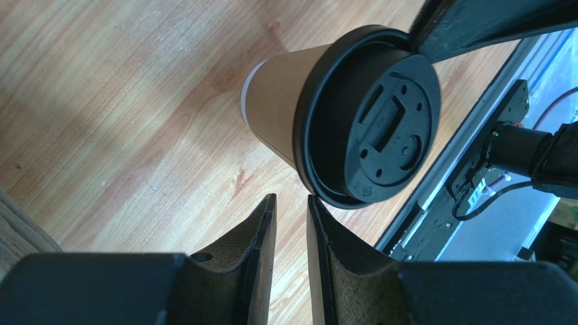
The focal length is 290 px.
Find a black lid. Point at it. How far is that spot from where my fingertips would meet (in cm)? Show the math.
Where the fingertips would meet: at (291, 202), depth ≈ 14.9 cm
Black lid: at (370, 102), depth ≈ 11.9 cm
Ahead = object depth − fingertip depth = 11.9 − 14.9 = -3.0 cm
Right of the fingertips ≈ 3.2 cm
Down from the fingertips ≈ -4.5 cm
Total distance = √(ahead² + right² + down²) = √((-3.0)² + 3.2² + (-4.5)²) = 6.3 cm
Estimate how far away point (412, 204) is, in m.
0.380
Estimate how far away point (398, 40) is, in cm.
13.2
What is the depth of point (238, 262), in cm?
6.7
